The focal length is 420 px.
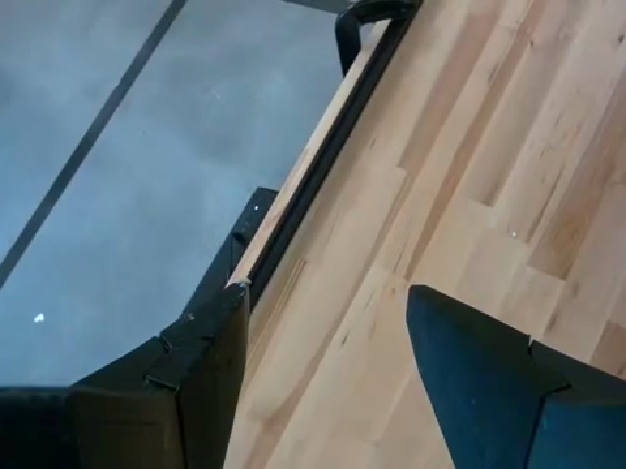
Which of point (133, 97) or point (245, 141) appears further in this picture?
point (133, 97)

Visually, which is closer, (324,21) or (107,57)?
(324,21)

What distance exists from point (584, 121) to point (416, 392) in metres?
0.345

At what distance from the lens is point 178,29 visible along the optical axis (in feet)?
6.058

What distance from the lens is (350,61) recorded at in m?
0.594

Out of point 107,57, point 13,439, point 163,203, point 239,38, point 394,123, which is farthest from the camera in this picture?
point 107,57

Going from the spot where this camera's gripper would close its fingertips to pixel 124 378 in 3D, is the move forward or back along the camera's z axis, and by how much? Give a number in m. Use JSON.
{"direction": "back", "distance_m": 0.050}

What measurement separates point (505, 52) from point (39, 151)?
195.3cm

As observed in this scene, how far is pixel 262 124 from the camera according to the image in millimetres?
1602

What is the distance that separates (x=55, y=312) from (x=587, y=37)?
68.75 inches

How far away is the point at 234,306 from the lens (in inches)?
3.50

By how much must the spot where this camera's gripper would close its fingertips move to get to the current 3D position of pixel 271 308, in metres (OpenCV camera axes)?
(-0.052, 0.064, 0.371)

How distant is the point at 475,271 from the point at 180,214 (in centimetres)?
129.9

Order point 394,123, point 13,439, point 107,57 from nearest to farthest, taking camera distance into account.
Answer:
point 13,439, point 394,123, point 107,57

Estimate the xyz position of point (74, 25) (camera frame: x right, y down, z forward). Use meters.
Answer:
(-1.177, -1.035, 2.013)

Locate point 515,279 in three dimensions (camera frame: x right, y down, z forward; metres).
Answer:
(0.206, 0.046, 0.440)

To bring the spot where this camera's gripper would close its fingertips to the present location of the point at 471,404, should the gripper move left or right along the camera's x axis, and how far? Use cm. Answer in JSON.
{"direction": "right", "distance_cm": 2.4}

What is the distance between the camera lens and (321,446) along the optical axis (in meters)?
0.428

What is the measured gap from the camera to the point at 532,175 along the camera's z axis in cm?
46.8

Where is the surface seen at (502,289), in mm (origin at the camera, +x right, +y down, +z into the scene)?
(193, 57, 439)

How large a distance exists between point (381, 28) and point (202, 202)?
1.135m

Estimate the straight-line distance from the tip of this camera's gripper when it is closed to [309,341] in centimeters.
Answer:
36.5

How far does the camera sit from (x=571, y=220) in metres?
0.446

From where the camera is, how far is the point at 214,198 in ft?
5.083

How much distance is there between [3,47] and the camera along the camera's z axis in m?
2.082

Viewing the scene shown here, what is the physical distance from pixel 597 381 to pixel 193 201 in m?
1.587

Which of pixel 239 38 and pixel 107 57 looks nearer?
pixel 239 38
